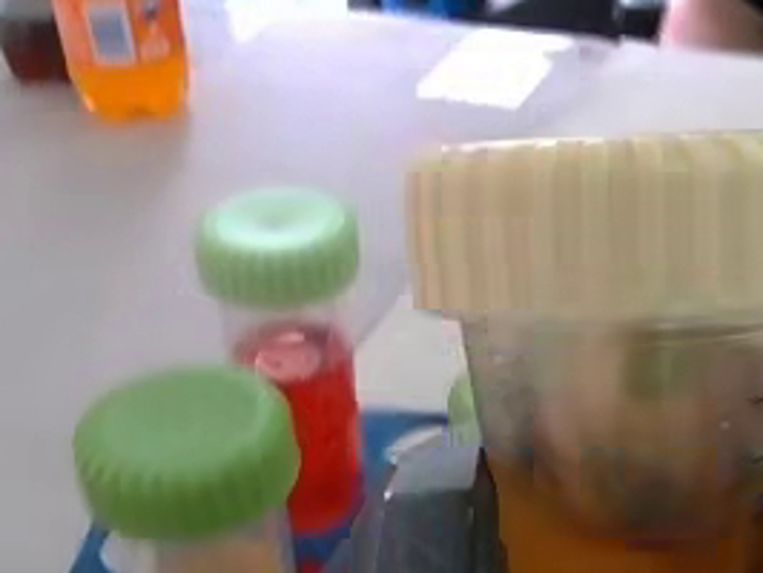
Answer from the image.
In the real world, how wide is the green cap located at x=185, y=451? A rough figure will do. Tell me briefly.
My estimate is 35mm.
